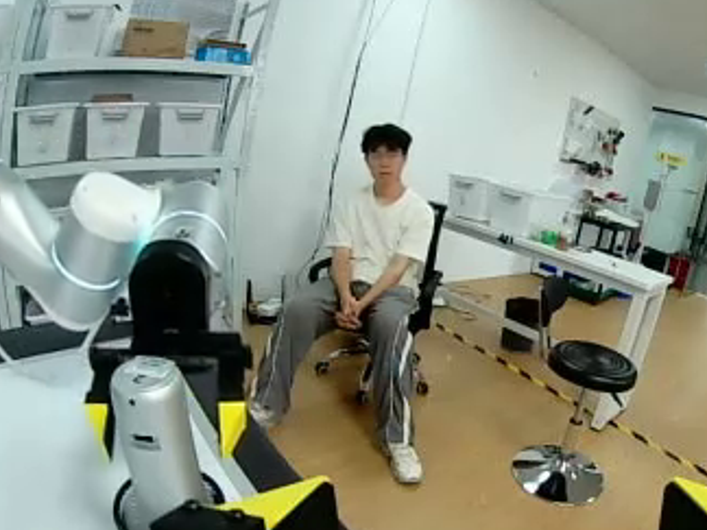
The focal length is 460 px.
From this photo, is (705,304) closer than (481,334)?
No

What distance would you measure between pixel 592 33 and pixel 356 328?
4.158m

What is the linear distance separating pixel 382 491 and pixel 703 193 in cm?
550.4

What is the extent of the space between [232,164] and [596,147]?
4194mm

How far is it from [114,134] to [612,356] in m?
2.077

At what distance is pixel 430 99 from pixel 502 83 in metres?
0.815

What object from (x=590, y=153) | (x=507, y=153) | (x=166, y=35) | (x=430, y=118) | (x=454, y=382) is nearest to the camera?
(x=166, y=35)

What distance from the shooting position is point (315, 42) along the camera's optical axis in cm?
258.9

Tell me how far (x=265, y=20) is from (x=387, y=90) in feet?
4.357

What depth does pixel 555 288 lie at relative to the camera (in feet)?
5.085

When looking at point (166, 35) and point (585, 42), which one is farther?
point (585, 42)

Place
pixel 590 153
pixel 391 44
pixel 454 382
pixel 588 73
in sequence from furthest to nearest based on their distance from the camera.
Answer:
pixel 590 153 > pixel 588 73 > pixel 391 44 > pixel 454 382

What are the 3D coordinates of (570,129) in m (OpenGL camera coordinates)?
(2.125, 1.453, -4.200)

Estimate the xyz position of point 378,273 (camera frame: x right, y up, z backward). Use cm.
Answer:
(11.0, -3.8, -202.3)

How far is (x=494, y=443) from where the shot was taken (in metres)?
1.740

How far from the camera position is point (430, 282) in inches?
79.13

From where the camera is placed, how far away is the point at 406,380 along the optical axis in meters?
1.580

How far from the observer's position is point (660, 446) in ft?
5.503

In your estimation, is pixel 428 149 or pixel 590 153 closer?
pixel 428 149

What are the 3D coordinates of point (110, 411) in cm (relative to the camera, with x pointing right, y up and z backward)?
(-19.3, -9.9, -30.4)

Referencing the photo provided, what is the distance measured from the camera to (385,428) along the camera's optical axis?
156.7 cm

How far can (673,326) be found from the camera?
3404 mm

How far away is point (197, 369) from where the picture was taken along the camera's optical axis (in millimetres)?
361
